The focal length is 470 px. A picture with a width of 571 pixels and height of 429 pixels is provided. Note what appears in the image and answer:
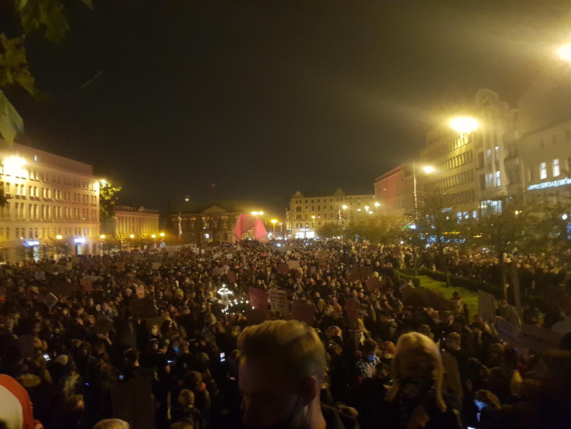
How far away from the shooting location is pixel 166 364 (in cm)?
699

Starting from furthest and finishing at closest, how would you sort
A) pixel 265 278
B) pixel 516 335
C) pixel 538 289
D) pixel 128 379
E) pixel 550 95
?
pixel 550 95 → pixel 265 278 → pixel 538 289 → pixel 516 335 → pixel 128 379

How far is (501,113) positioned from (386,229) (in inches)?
734

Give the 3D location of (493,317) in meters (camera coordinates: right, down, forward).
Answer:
(3.98, 1.96, 9.05)

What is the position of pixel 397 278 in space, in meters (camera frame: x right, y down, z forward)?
(4.07, 2.32, 17.23)

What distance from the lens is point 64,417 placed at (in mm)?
5426

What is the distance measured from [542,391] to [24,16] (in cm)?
380

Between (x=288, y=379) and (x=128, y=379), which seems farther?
(x=128, y=379)

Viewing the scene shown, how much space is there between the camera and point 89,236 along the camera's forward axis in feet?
251

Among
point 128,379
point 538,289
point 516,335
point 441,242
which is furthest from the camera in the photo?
point 441,242

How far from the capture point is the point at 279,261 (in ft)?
85.7

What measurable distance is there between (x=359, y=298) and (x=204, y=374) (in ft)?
22.7

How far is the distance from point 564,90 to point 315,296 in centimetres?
3370

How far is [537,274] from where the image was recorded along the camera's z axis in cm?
1642

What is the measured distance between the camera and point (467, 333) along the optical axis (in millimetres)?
7309

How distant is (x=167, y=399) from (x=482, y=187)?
5249cm

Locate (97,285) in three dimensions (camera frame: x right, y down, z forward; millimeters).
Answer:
(-6991, 2647, 17578)

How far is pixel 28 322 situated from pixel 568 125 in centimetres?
3515

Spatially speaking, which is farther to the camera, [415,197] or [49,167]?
[49,167]

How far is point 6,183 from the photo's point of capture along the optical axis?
5662cm

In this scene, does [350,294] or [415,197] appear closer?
[350,294]

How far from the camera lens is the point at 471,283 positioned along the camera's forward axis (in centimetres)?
1975

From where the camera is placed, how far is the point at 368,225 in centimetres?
4266
